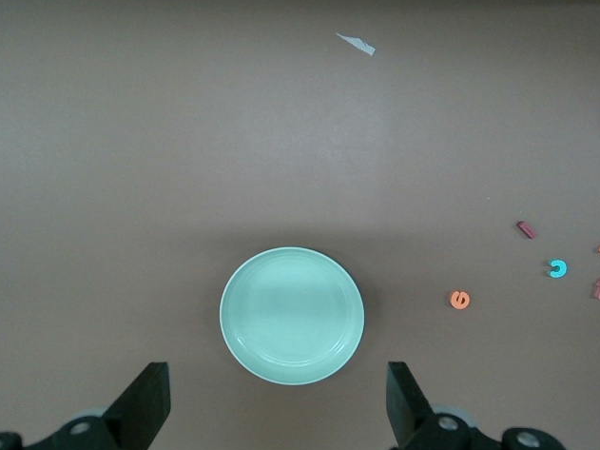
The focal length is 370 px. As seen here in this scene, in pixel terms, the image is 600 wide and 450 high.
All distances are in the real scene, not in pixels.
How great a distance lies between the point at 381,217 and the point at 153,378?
0.410m

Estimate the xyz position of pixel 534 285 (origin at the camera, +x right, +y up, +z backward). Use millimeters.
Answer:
(327, -85, -505)

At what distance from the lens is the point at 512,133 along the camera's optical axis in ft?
1.583

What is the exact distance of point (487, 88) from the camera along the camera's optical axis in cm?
47.7

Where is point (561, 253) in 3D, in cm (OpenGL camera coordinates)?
(35.9, -3.9, -49.8)

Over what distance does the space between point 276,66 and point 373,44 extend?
0.129 metres

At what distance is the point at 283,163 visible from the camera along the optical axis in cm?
50.1

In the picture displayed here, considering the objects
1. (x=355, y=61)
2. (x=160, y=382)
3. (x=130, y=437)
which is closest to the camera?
(x=130, y=437)

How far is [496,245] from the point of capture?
19.71 inches

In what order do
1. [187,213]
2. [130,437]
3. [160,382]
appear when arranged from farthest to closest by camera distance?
[187,213] → [160,382] → [130,437]

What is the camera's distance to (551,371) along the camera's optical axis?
51.8 centimetres

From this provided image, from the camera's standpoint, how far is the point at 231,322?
1.682 ft

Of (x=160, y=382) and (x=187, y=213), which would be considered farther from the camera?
(x=187, y=213)

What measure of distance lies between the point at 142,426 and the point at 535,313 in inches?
21.56

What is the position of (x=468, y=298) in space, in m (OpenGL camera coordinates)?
(0.234, -0.102, -0.508)

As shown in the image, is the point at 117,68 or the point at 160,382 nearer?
the point at 160,382

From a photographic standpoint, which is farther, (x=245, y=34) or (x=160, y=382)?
(x=245, y=34)

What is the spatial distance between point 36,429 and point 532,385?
2.464ft

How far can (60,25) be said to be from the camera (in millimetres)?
493

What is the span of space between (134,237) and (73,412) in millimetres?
296

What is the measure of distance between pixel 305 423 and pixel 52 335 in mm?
401

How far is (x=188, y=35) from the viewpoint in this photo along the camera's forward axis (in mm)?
487

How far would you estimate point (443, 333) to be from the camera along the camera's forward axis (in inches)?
20.40
